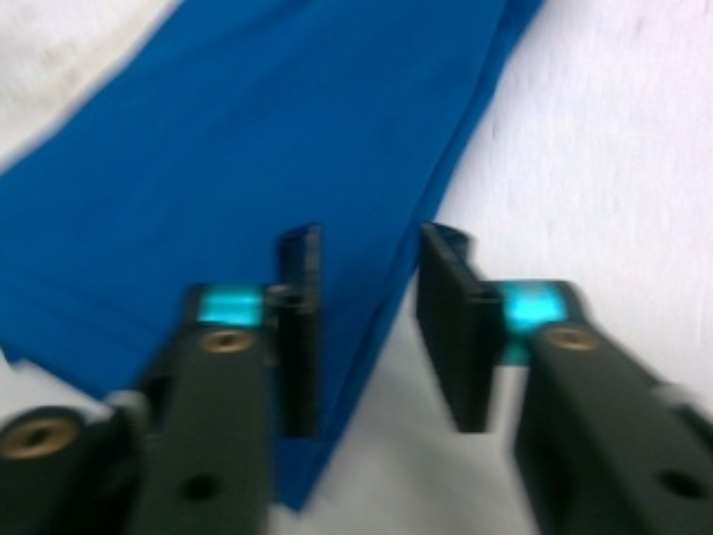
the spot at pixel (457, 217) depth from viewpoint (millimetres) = 139
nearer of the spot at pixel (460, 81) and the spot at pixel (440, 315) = spot at pixel (440, 315)
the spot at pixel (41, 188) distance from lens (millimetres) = 181
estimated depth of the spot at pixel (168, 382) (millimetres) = 67
